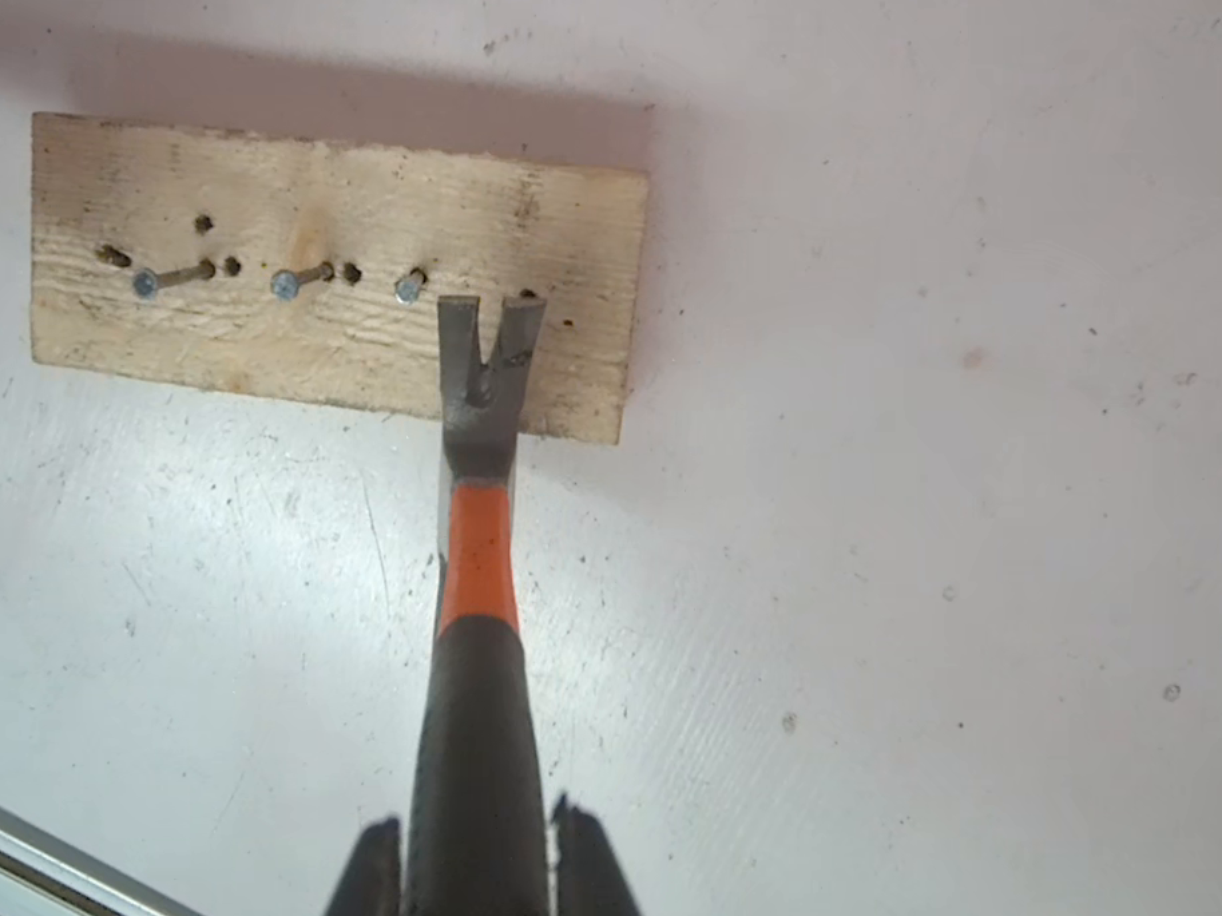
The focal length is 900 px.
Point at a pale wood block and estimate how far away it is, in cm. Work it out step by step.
Position in the image: (500, 226)
Opposite edges: (31, 243), (634, 309)
Apparent size = sqrt((634 - 31)**2 + (309 - 243)**2) = 607 px
Actual size ~ 20.0 cm
Depth = focal length * actual size / apparent size = 900 * 20.0 / 607 = 29.7 cm
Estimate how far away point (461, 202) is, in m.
0.278
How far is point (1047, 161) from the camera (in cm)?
28.6
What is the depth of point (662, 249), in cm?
30.8
